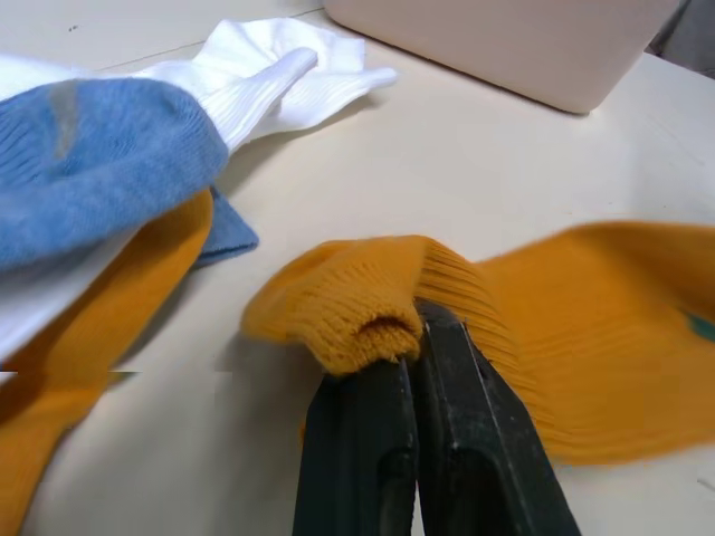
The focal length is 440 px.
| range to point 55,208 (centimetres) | 8.1 |
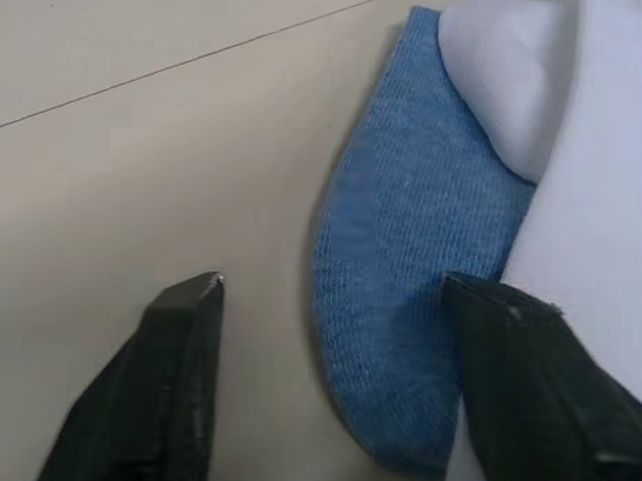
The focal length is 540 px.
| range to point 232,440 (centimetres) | 9.0 |
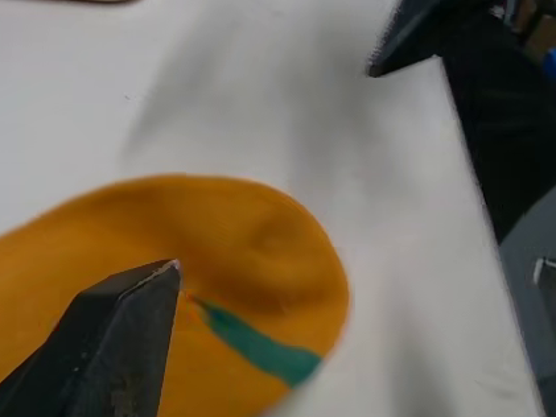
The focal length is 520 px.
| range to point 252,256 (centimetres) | 14.7 |
